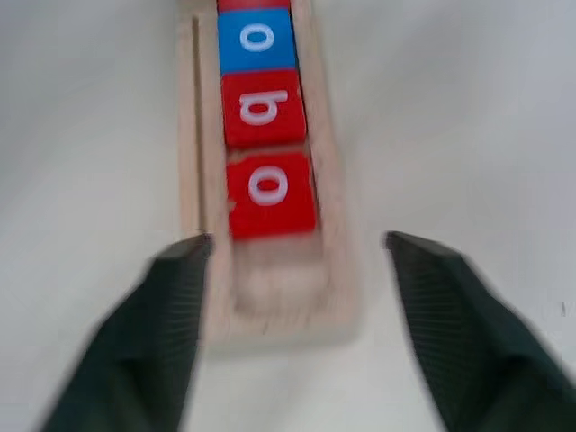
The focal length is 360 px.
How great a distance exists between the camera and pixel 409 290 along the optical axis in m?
0.087

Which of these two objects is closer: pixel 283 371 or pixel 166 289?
pixel 166 289

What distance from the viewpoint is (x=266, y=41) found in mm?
146

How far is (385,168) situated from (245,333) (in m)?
0.090

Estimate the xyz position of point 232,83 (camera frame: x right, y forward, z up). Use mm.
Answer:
(-20, 141, 53)

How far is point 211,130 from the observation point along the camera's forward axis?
0.466 ft

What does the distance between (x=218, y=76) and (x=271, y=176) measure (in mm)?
52

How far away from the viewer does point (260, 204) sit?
0.129 m

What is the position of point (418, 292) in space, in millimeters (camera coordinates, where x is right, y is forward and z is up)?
(31, 82, -18)

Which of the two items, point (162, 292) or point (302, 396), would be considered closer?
point (162, 292)

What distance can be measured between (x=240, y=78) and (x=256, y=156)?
0.034 m

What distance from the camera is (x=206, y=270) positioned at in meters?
0.094

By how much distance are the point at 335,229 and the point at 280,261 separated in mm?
24

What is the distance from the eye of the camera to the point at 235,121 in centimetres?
13.6

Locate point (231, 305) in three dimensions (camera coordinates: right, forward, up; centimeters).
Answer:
(-1.8, 12.7, -3.2)

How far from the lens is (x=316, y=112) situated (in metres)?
0.144

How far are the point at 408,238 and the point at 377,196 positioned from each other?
0.061 metres

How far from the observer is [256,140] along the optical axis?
0.134 m

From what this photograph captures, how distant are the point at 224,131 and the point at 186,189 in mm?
27

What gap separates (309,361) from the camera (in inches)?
5.18

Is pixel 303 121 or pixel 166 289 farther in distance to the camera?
pixel 303 121
